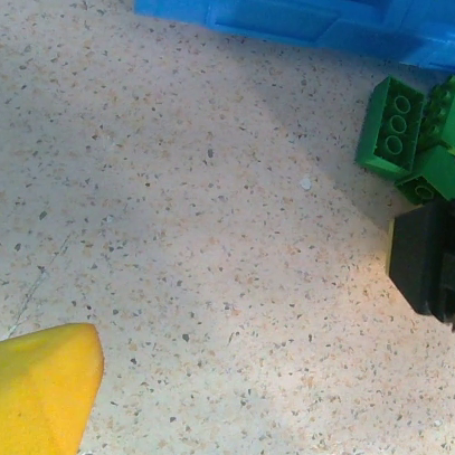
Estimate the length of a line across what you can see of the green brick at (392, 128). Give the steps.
True size: about 3.7 cm
Endpoints: (365, 122), (417, 135)
Apparent size = sqrt((417 - 365)^2 + (135 - 122)^2) = 54 px
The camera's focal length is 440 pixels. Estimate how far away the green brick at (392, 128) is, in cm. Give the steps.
Distance = focal length * true size / apparent size = 440 * 3.7 / 54 = 30.1 cm
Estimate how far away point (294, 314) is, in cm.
25.7
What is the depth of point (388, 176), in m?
0.296
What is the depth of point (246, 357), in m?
0.241
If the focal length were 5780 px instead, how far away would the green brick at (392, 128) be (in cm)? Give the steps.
Distance = focal length * true size / apparent size = 5780 * 3.7 / 54 = 396.0 cm
